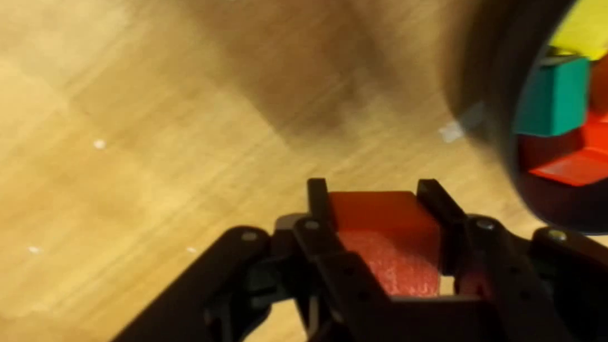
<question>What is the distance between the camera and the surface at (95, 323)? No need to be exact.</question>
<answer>Close to 11 inches.</answer>
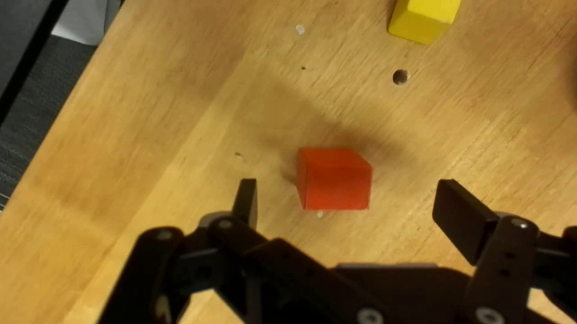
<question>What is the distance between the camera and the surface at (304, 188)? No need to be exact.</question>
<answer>Close to 7 inches.</answer>
